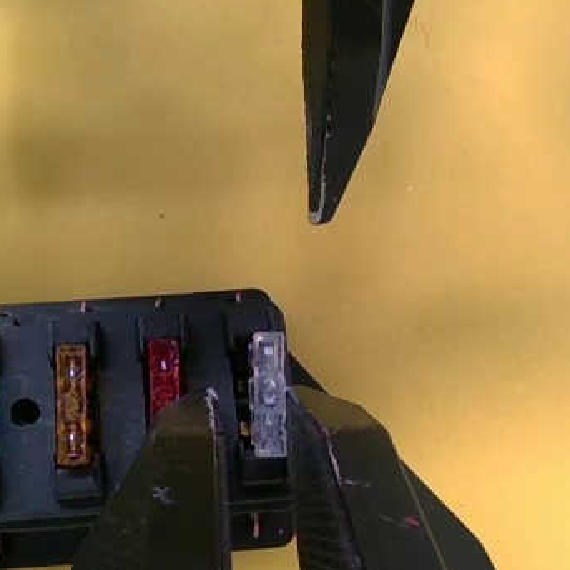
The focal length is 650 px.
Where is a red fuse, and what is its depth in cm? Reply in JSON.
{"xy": [72, 358], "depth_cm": 11.2}
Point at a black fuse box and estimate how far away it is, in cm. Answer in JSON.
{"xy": [20, 512], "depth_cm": 10.9}
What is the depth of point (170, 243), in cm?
14.6
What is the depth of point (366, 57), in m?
0.10
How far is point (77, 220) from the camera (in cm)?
14.8
